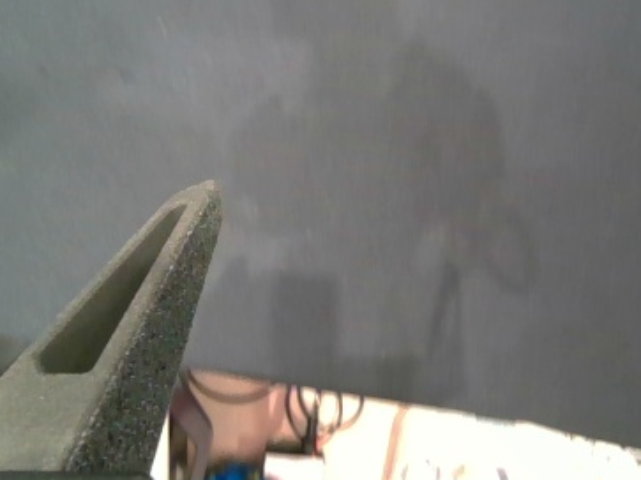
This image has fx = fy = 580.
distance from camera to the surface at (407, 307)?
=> The camera is 28cm from the surface at (407, 307).
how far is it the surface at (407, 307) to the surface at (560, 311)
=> roughly 8cm
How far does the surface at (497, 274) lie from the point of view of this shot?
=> About 29cm.
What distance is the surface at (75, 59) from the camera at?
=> Its depth is about 27cm.
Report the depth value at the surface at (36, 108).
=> About 27cm.
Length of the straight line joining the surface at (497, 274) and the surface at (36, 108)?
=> My estimate is 23cm.
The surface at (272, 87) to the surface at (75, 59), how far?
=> Close to 9cm.
